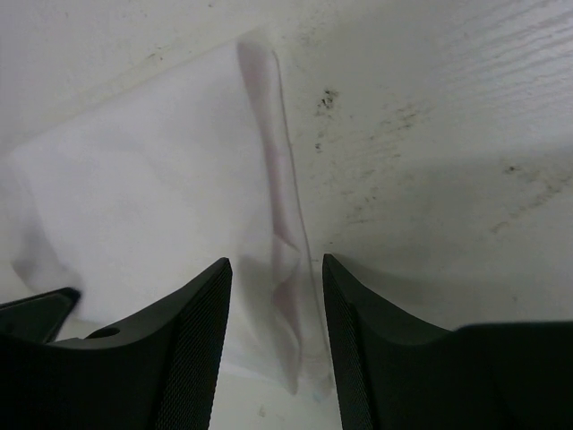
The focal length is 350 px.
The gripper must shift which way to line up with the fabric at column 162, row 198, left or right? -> left
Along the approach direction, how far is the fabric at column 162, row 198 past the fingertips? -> 6.7 centimeters
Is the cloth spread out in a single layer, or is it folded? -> It's folded
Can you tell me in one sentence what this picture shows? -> A pale cloth lies on a worn, whitish surface with small dark marks, while the dark fingers of a gripper reach in from the bottom edge.
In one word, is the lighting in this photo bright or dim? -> Dim
